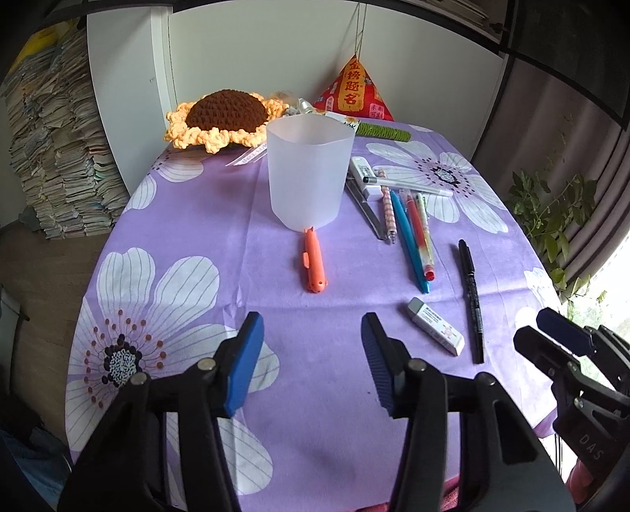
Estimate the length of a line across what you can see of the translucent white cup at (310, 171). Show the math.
Physical size ≈ 6.9 cm
Edge pixels: (268, 173), (346, 171)
Size in pixels = sqrt((346 - 268)^2 + (173 - 171)^2) = 78 px
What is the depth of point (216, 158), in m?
0.314
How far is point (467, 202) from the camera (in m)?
0.305
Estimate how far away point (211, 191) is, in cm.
26.8
